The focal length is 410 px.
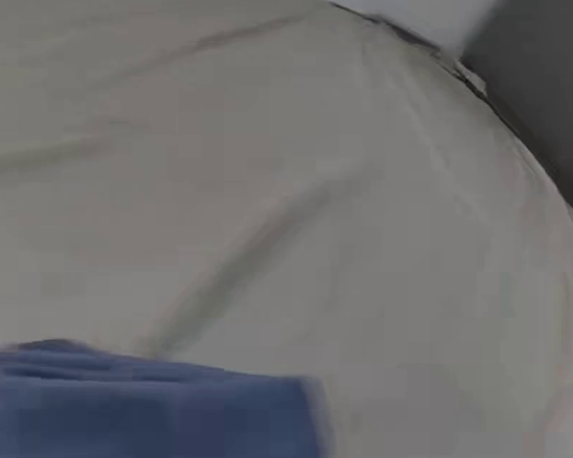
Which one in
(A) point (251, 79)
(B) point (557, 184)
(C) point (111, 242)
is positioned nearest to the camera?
(C) point (111, 242)

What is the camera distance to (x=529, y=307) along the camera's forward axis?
1.363 feet

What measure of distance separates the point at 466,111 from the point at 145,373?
2.967ft

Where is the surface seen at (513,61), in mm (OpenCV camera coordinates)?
(641, -540, 1043)

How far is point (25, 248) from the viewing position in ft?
0.738

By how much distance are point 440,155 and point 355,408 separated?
0.465 meters

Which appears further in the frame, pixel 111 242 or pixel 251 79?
pixel 251 79

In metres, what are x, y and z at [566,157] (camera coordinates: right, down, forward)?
(0.666, -0.212, 0.838)

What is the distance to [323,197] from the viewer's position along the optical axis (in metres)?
0.379

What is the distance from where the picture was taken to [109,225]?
0.859ft

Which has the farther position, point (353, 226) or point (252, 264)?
point (353, 226)

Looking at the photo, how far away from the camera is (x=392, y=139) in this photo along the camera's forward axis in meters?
0.546

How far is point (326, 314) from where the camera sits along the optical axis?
282 millimetres

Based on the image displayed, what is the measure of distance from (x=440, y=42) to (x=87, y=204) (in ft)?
4.300

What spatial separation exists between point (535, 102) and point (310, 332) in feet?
3.404

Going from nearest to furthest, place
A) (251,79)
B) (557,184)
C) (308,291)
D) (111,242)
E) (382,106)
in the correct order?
1. (111,242)
2. (308,291)
3. (251,79)
4. (382,106)
5. (557,184)

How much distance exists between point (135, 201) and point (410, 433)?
251 mm

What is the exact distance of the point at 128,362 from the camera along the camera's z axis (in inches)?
8.00

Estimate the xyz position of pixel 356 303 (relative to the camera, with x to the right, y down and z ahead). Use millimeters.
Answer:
(53, 56, 302)

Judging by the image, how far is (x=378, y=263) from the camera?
346 mm

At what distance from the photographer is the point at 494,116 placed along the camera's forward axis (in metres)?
1.021

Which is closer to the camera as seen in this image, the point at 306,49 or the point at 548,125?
the point at 306,49

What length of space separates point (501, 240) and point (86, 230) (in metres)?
0.483
